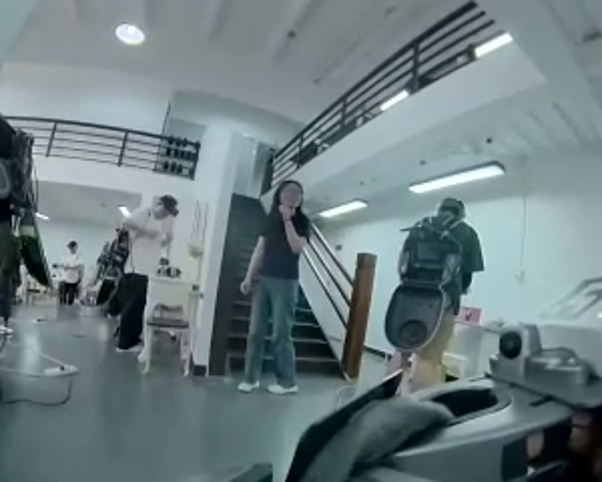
How far away does pixel 420,211 sit from the point where this was shot? (Unit: metres) Leave out the unit. Answer: 4.07
How far away does pixel 71,272 sit from the point where this was shot? (Unit: metres) Leave out the unit. Answer: 4.73
How far away does pixel 289,418 sit from the point where this was shot? (Unit: metres) Leave out the unit. Answer: 1.63
How far away does pixel 117,460 sit from the point where this was shot? (Unit: metres) Leave out the unit. Answer: 0.88
How far away does pixel 263,406 sit from the point where this was shot? (Unit: metres) Leave out the unit. Answer: 1.76
How far away does pixel 231,404 sit from the point where this was shot? (Unit: metres) Leave out the unit. Answer: 1.70
